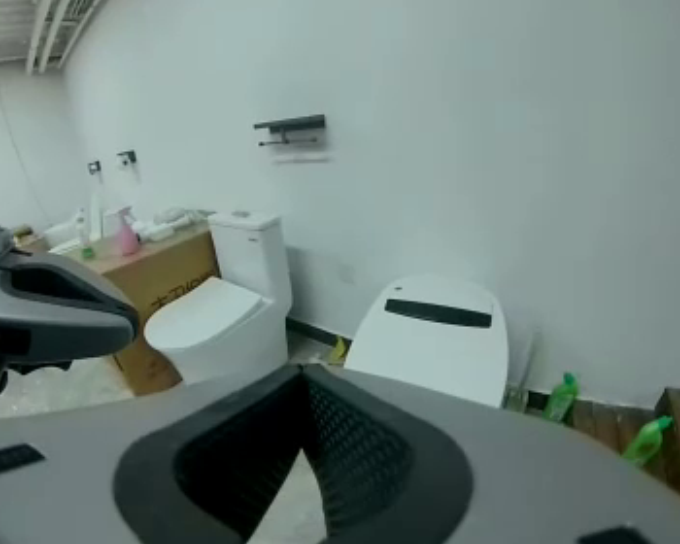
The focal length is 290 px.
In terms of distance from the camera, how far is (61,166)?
8.970 feet

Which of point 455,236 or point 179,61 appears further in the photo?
point 179,61

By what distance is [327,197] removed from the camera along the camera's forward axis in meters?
1.134

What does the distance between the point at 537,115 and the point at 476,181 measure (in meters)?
0.256

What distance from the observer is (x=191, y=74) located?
121.5 centimetres

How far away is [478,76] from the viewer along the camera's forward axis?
2.257 ft

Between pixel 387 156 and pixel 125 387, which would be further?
pixel 125 387

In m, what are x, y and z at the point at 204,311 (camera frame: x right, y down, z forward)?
(-0.524, 0.169, 1.092)

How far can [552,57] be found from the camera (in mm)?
570

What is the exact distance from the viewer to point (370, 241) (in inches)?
44.27

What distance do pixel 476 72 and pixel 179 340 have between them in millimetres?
1273

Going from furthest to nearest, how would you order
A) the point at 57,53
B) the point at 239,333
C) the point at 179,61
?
the point at 57,53
the point at 179,61
the point at 239,333

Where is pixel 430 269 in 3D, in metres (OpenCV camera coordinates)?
(0.322, -0.006, 1.045)

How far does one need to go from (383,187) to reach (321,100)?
399 millimetres

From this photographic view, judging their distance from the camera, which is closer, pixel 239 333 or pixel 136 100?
pixel 239 333

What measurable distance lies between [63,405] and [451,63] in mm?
2167

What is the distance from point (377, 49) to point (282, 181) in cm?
66.3

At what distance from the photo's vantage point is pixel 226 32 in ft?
3.271

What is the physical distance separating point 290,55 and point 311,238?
2.496 ft

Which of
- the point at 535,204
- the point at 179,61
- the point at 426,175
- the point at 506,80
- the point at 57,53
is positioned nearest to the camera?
the point at 506,80

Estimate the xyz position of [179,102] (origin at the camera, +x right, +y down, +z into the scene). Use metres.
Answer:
(-0.914, -0.957, 1.348)

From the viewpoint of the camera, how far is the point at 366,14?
2.403ft

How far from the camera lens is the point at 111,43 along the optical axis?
1495mm
